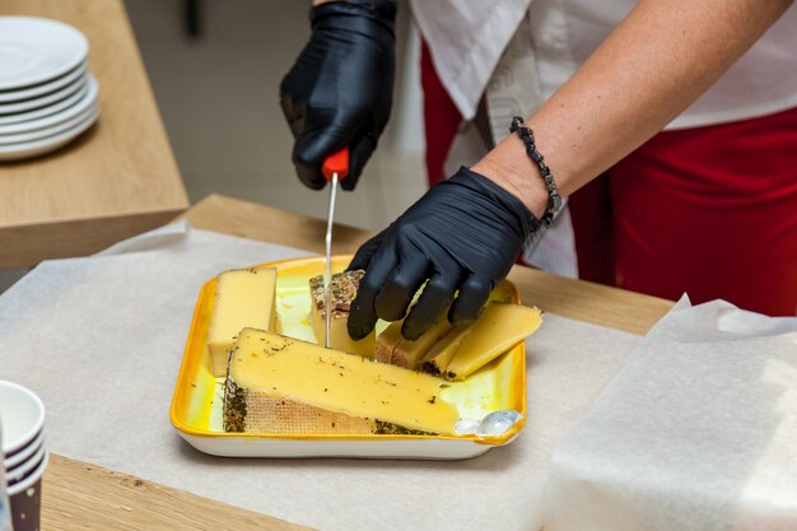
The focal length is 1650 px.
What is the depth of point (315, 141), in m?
1.394
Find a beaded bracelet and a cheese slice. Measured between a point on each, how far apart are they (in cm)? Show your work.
Beaded bracelet: pixel (543, 169), depth ≈ 125.2 cm
Cheese slice: pixel (329, 387), depth ≈ 114.9 cm
Offset in the image plane ≈ 22.3 cm
Depth offset = 125.2 − 114.9 = 10.3 cm
Total distance = √(offset in the image plane² + depth offset²) = √(22.3² + 10.3²) = 24.6 cm
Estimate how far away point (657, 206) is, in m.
1.475
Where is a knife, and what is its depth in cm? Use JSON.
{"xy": [334, 176], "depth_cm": 138.9}
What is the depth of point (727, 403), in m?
1.117
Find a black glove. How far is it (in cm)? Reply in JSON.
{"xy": [441, 256], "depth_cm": 121.7}
